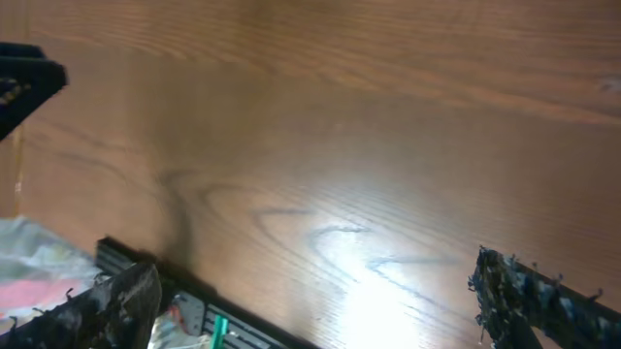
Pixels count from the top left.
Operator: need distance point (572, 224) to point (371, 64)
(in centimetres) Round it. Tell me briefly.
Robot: 29 centimetres or so.
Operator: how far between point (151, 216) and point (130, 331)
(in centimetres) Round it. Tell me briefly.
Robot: Estimated: 57 centimetres.
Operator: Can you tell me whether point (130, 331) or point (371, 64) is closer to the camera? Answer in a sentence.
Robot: Point (130, 331) is closer to the camera.
